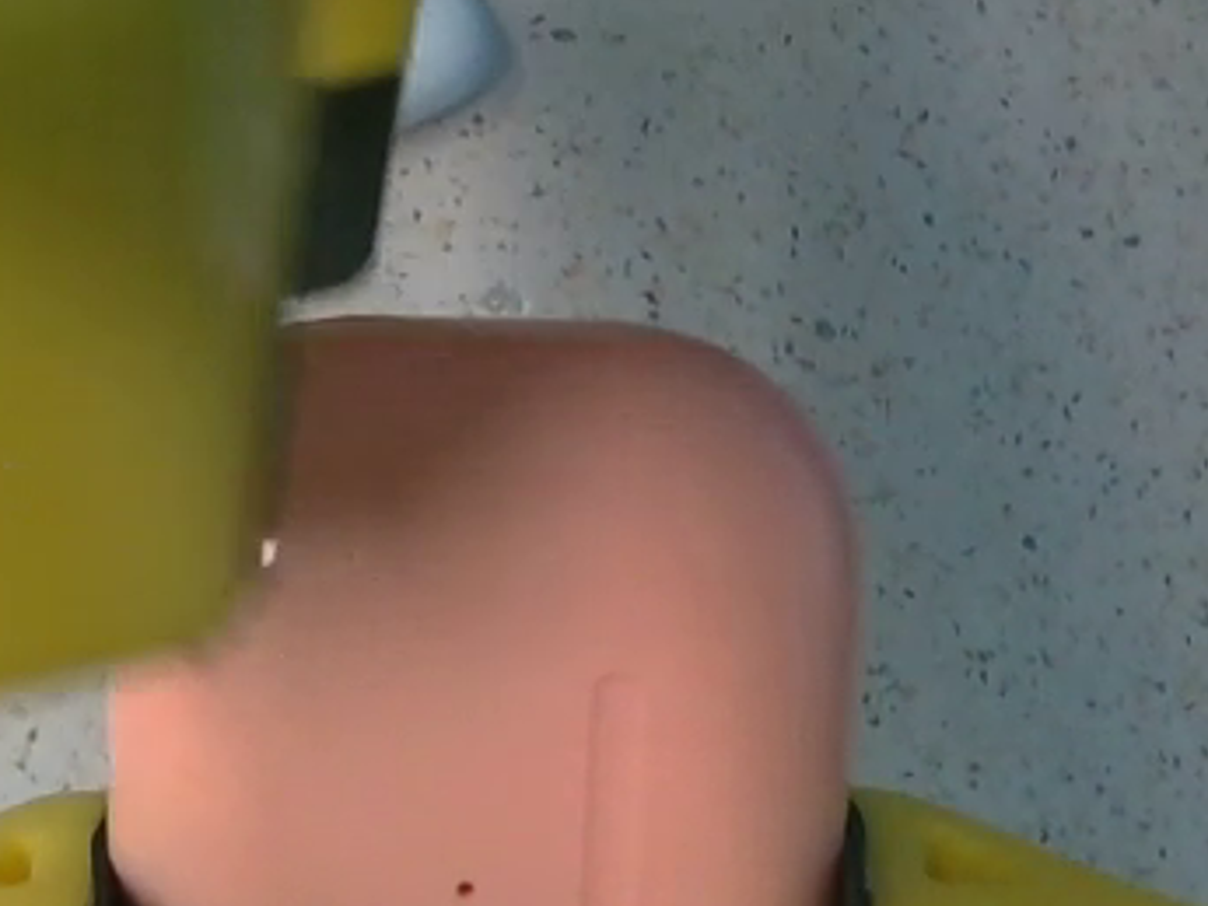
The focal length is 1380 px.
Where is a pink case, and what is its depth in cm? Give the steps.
Location: (477, 827)
Endpoints: (113, 759), (845, 759)
Size in pixels = 845 - 113 = 732 px
Physical size ≈ 4.0 cm
Distance = focal length * physical size / size in pixels = 1380 * 4.0 / 732 = 7.5 cm
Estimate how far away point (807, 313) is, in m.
0.295
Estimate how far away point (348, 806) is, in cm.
7.3
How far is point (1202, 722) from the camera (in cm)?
28.9
